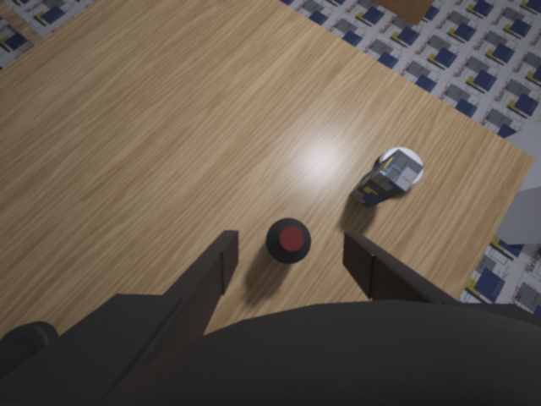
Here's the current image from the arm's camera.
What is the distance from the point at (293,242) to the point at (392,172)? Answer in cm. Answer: Approx. 18.4 cm.
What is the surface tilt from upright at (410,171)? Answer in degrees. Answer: Approx. 90 degrees.
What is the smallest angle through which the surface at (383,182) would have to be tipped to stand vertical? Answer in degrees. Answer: Approx. 0 degrees.
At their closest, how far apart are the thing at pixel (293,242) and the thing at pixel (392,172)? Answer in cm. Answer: Approx. 13.3 cm.
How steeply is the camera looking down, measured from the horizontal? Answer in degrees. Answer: Approx. 77 degrees.
